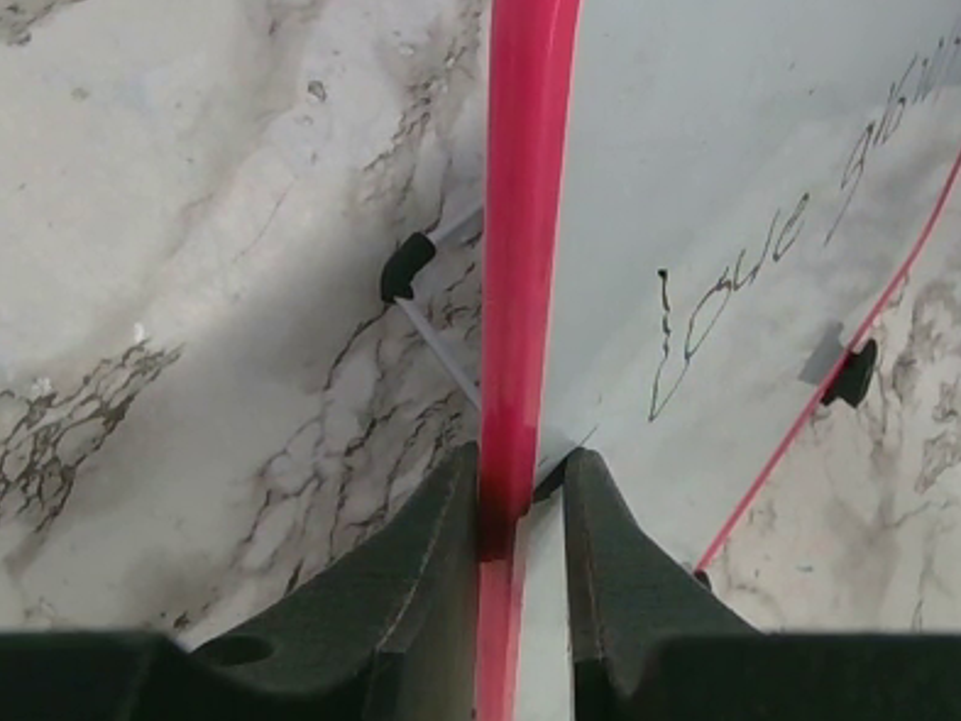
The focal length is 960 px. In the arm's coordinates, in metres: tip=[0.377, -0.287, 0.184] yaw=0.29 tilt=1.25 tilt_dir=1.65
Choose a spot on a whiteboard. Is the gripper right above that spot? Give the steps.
Whiteboard: at (742, 81)
Going straight down, the gripper lands at: (244, 561)
Error right in the picture ≈ 0.007 m
Error up in the picture ≈ 0.047 m
Picture right, in the arm's axes = (cos(yaw), sin(yaw)) = (cos(0.29), sin(0.29)) = (0.958, 0.286)
Picture up, in the arm's axes = (-sin(yaw), cos(yaw)) = (-0.286, 0.958)
Move = error right × picture right + error up × picture up = 0.007 × (0.958, 0.286) + 0.047 × (-0.286, 0.958) = (-0.007, 0.047) m
Target = tip + move = (0.377, -0.287) + (-0.007, 0.047) = (0.370, -0.240) m
Distance to move = √((-0.007)² + 0.047²) = 0.048 m
Lined up (within 0.02 m)? 0.048 ≥ 0.02, so no
